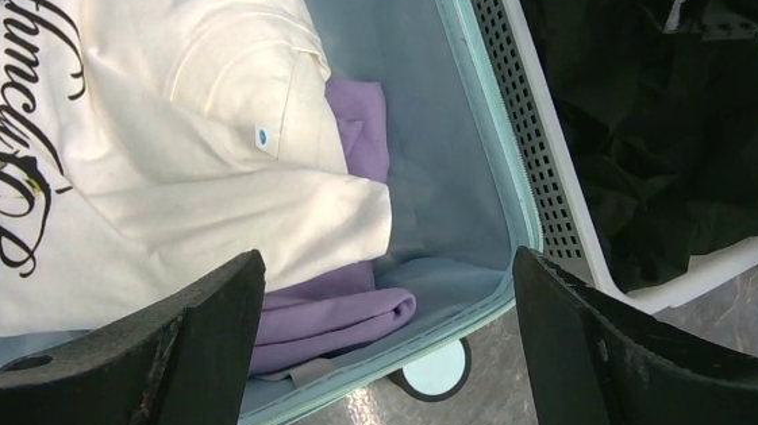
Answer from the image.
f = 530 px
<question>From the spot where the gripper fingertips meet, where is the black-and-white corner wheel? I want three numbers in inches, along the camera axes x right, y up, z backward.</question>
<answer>[1.1, -4.0, -8.0]</answer>
